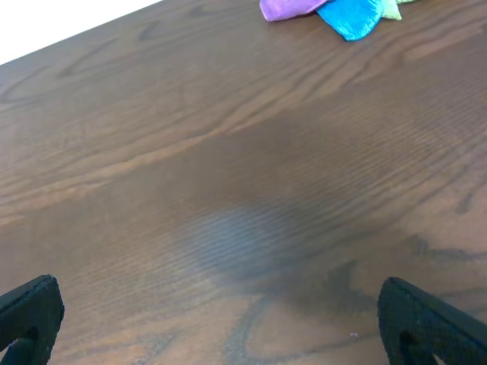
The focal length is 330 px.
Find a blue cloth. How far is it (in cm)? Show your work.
Location: (352, 15)
Edges: (325, 20), (378, 20)
Span in the image = 378 - 325 = 53 px
Actual span ≈ 6.7 cm
Distance = focal length * actual span / span in the image = 330 * 6.7 / 53 = 41.7 cm
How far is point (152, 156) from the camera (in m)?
0.382
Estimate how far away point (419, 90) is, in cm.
35.7
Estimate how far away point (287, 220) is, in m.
0.305
